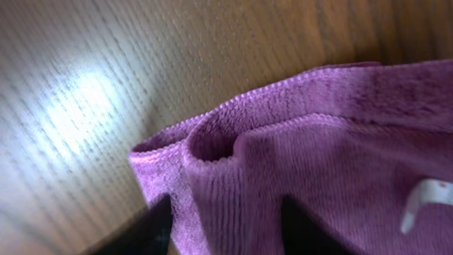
### does the gripper's pointing line pass within 3.9 centimeters of the cloth at <329, 139>
(Y/N)
N

### Along the approach vector, what's the offset from the TCP to the cloth at <329, 139>? Round it. Tell me briefly.
About 4 centimeters along the axis.

